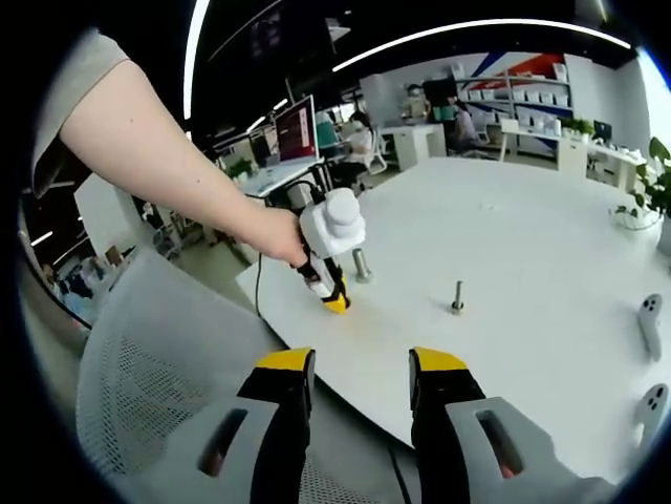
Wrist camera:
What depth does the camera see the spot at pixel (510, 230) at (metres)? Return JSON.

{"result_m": 0.43}

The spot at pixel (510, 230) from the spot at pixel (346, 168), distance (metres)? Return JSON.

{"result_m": 2.44}

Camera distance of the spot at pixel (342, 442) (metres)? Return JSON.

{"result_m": 0.19}

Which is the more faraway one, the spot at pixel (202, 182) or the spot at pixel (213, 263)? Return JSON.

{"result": "spot at pixel (213, 263)"}

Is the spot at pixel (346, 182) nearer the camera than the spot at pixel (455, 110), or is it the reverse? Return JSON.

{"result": "spot at pixel (346, 182)"}

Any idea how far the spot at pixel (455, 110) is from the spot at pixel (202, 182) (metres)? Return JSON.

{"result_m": 4.36}

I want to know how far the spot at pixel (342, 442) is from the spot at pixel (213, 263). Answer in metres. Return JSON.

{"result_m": 2.96}

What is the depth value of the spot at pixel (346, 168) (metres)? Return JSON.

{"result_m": 2.62}

